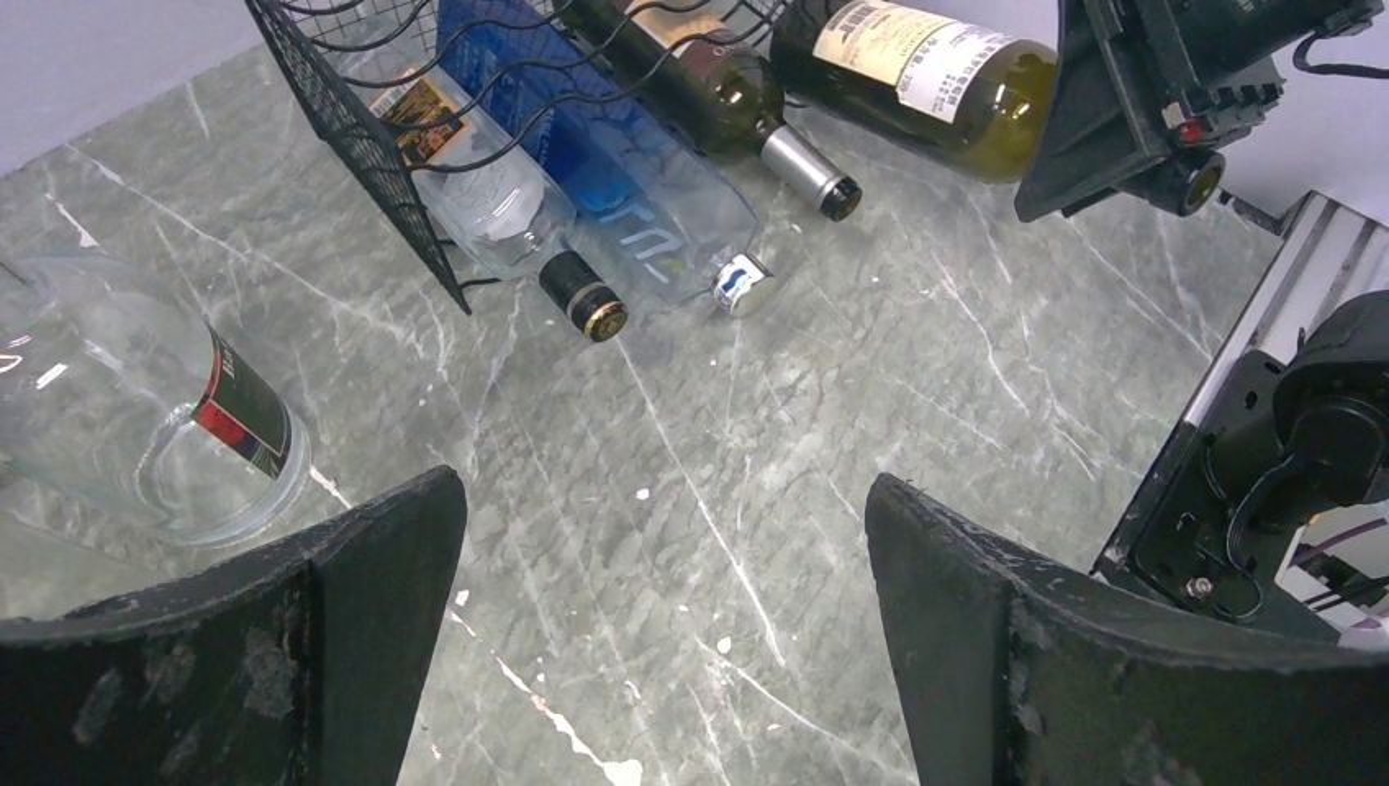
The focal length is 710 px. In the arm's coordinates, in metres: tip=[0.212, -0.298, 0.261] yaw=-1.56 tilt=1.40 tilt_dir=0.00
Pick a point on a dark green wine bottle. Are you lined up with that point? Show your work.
Dark green wine bottle: at (716, 90)
Going straight down, the gripper lands at: (639, 664)
Gap right in the image: about 0.033 m
Gap up in the image: about 0.351 m
Image right, in the arm's axes = (cos(yaw), sin(yaw)) = (cos(-1.56), sin(-1.56)) = (0.011, -1.000)
Image up, in the arm's axes = (-sin(yaw), cos(yaw)) = (1.000, 0.011)
Move = gap right * image right + gap up * image up = 0.033 * (0.011, -1.000) + 0.351 * (1.000, 0.011) = (0.351, -0.029) m
New position = tip + move = (0.212, -0.298) + (0.351, -0.029) = (0.563, -0.327) m
Length of the move = sqrt(0.351^2 + (-0.029)^2) = 0.352 m
Lined up (within 0.02 m)? 0.352 >= 0.02, so no
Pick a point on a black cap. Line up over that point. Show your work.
Black cap: at (590, 303)
Going straight down, the gripper lands at: (639, 664)
Gap right in the image: about -0.037 m
Gap up in the image: about 0.176 m
Image right, in the arm's axes = (cos(yaw), sin(yaw)) = (cos(-1.56), sin(-1.56)) = (0.011, -1.000)
Image up, in the arm's axes = (-sin(yaw), cos(yaw)) = (1.000, 0.011)
Move = gap right * image right + gap up * image up = -0.037 * (0.011, -1.000) + 0.176 * (1.000, 0.011) = (0.176, 0.039) m
New position = tip + move = (0.212, -0.298) + (0.176, 0.039) = (0.388, -0.259) m
Length of the move = sqrt(0.176^2 + 0.039^2) = 0.180 m
Lined up already (within 0.02 m)? 0.180 >= 0.02, so no
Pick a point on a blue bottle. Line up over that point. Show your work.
Blue bottle: at (667, 212)
Going straight down, the gripper lands at: (639, 664)
Gap right in the image: about 0.002 m
Gap up in the image: about 0.230 m
Image right, in the arm's axes = (cos(yaw), sin(yaw)) = (cos(-1.56), sin(-1.56)) = (0.011, -1.000)
Image up, in the arm's axes = (-sin(yaw), cos(yaw)) = (1.000, 0.011)
Move = gap right * image right + gap up * image up = 0.002 * (0.011, -1.000) + 0.230 * (1.000, 0.011) = (0.230, 0.001) m
New position = tip + move = (0.212, -0.298) + (0.230, 0.001) = (0.442, -0.297) m
Length of the move = sqrt(0.230^2 + 0.001^2) = 0.230 m
Lined up already (within 0.02 m)? 0.230 >= 0.02, so no
